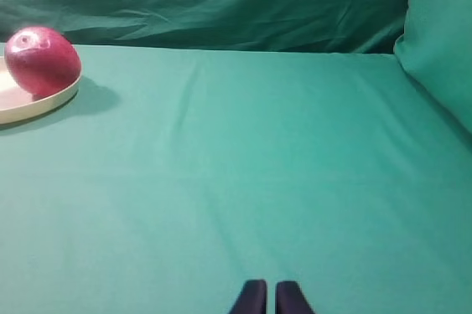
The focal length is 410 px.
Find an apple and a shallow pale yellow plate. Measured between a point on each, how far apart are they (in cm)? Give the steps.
Apple: at (44, 63), depth: about 47.4 cm
Shallow pale yellow plate: at (19, 106), depth: about 45.8 cm
Offset in the image plane: about 5.6 cm
Depth offset = 47.4 - 45.8 = 1.6 cm
Distance = sqrt(offset in the image plane^2 + depth offset^2) = sqrt(5.6^2 + 1.6^2) = 5.8 cm
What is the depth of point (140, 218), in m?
0.349
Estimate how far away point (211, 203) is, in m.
0.366
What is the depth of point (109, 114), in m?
0.492
